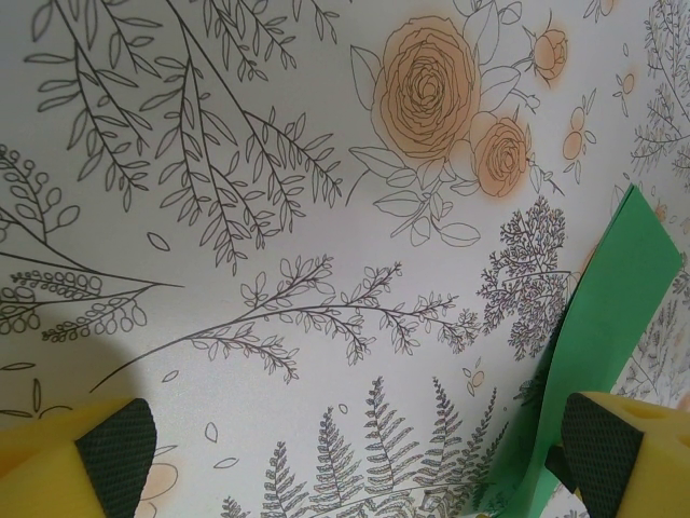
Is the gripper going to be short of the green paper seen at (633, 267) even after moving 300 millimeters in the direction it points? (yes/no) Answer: No
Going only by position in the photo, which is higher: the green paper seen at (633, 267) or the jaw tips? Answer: The green paper seen at (633, 267)
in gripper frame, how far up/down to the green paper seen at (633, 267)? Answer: Down 32 millimeters
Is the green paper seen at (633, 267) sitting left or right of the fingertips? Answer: right
